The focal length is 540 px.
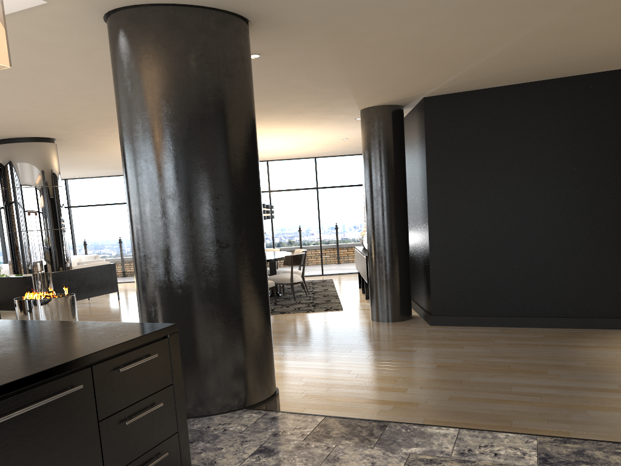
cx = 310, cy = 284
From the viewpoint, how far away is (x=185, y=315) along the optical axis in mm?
3361

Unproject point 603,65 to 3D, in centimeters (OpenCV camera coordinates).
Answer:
(290, -217, 531)

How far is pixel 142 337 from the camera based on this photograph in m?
1.97

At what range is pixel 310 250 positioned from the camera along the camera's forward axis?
1254cm

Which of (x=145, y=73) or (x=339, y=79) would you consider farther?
(x=339, y=79)

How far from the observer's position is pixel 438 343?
5773 mm

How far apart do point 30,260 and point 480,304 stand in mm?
6025

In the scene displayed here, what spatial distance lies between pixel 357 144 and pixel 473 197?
4.56m

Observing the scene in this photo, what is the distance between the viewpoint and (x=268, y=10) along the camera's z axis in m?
3.33

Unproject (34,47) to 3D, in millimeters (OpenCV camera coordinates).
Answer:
(-1911, -1641, 3704)

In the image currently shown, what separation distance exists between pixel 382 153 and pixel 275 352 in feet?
9.32

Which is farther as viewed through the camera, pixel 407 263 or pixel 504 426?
pixel 407 263

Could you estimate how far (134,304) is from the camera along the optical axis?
10.0m

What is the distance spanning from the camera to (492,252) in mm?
6238

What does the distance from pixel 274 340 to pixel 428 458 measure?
153 inches

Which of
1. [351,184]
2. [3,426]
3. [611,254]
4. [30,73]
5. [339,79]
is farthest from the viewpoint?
[351,184]

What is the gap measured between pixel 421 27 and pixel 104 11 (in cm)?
213

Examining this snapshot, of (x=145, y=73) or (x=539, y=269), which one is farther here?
(x=539, y=269)

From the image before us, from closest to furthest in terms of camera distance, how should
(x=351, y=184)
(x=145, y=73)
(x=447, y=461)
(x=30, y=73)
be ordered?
(x=447, y=461) → (x=145, y=73) → (x=30, y=73) → (x=351, y=184)

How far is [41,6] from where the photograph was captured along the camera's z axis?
3051 mm

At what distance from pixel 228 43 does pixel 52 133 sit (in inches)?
188

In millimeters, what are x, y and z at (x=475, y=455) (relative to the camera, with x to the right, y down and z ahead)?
(822, 857, 2674)

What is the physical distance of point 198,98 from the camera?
10.6 ft
